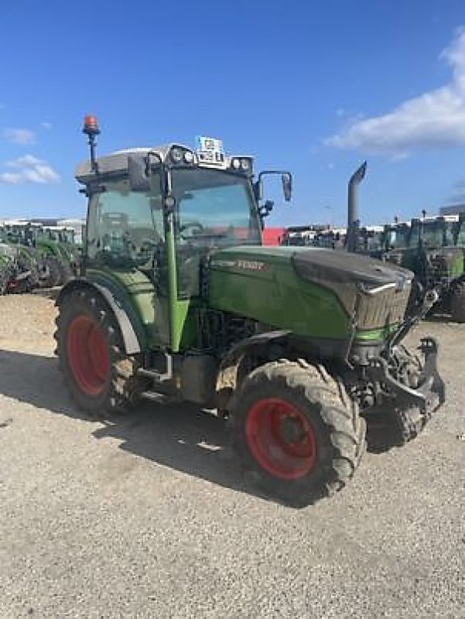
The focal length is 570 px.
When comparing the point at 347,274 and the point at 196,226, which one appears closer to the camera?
the point at 347,274

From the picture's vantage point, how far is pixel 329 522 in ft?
11.5

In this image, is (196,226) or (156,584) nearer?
(156,584)

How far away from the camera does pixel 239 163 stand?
17.0 feet

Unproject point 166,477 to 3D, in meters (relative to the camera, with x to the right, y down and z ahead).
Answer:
(-0.47, 1.20, 4.13)

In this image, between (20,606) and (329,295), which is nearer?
(20,606)

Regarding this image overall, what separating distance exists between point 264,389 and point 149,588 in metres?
1.42

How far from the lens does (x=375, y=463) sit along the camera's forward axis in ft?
14.1

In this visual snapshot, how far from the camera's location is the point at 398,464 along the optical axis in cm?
429

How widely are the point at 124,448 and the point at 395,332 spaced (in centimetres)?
234

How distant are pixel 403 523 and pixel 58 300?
3810 millimetres

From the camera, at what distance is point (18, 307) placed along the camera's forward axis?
1259cm

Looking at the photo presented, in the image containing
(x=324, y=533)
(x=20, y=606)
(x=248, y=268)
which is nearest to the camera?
(x=20, y=606)

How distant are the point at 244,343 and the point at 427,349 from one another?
1.64m

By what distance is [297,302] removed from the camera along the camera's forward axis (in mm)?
4055

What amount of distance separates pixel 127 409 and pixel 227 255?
1.75m

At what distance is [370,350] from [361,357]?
9 cm

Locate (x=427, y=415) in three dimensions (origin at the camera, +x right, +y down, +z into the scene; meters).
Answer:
(1.43, 0.78, 4.23)

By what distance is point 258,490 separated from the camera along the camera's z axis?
3.91 meters

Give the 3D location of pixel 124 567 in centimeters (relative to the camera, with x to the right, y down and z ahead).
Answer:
(-58, 139, 309)

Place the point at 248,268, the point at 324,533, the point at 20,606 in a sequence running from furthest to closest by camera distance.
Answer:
the point at 248,268 → the point at 324,533 → the point at 20,606

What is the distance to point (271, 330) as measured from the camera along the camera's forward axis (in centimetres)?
429

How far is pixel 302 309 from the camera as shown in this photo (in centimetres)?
404
